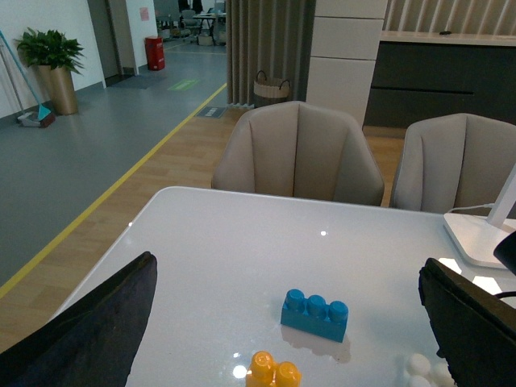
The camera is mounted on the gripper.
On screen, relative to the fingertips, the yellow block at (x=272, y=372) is lower.
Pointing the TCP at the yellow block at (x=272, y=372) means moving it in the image down.
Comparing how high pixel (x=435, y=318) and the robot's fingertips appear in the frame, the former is lower.
